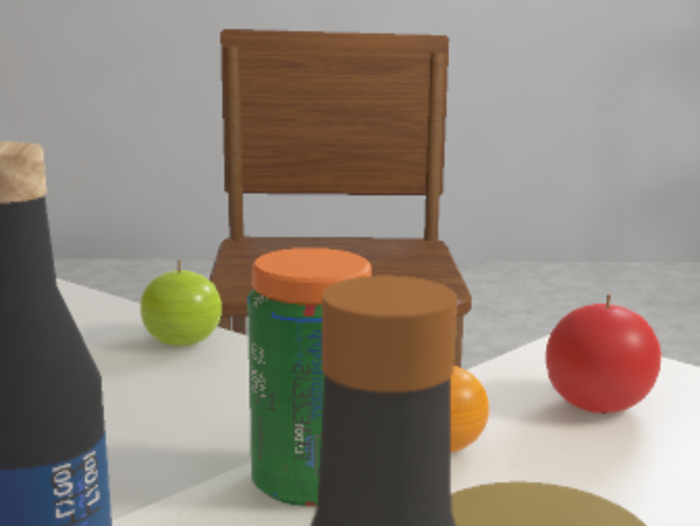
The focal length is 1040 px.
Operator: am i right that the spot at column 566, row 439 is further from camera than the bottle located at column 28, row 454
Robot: Yes.
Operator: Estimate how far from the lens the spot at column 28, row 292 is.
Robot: About 39.9 cm.
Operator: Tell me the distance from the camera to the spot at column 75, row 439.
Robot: About 41.0 cm.
